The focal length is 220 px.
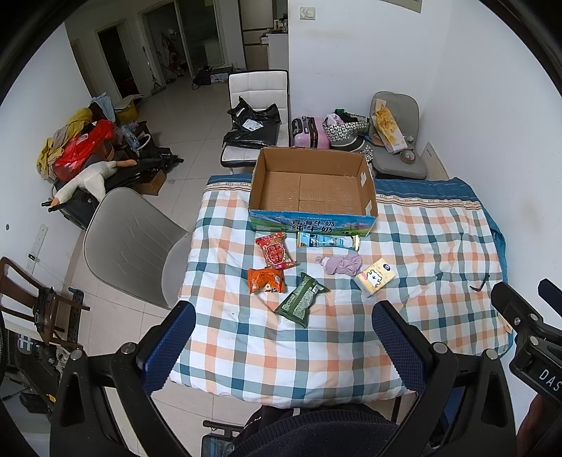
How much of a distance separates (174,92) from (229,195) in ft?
10.40

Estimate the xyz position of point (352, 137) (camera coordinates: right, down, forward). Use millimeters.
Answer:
(437, -566, 1137)

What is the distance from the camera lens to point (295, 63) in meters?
1.00

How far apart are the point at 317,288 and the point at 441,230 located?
494 millimetres

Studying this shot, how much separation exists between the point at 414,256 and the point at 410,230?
93mm

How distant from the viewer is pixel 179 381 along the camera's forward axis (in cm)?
41.0

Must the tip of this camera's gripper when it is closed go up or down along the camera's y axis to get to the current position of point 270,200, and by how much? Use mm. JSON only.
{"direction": "up", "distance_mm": 141}

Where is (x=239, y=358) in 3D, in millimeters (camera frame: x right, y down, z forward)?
(-88, 287, 441)

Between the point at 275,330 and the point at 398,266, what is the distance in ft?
1.25

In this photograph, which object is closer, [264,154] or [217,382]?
[217,382]

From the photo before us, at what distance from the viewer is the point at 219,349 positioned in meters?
0.45

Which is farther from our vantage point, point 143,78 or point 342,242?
point 143,78

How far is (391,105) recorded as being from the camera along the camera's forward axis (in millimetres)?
1095

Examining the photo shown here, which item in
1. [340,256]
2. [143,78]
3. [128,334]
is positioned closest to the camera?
[340,256]

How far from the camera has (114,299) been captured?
45.45 inches

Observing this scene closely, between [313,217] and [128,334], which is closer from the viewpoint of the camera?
[313,217]

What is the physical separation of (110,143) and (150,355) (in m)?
1.91

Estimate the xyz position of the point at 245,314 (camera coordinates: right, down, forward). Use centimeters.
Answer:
(-7.8, 19.5, 50.0)

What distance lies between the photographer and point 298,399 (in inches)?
15.36

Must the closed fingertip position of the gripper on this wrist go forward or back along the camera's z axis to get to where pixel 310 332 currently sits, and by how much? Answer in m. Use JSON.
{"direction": "forward", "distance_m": 0.338}

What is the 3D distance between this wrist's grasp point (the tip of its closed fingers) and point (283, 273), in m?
0.42

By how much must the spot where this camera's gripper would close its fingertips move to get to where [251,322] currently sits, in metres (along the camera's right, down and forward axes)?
(-0.063, 0.176, 0.359)

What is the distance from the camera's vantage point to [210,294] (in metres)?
0.53

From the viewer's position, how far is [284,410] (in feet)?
1.29

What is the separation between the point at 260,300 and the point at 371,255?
326 mm

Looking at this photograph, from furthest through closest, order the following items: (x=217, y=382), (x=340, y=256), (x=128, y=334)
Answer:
(x=128, y=334) → (x=340, y=256) → (x=217, y=382)

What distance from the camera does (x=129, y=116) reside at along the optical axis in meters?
2.13
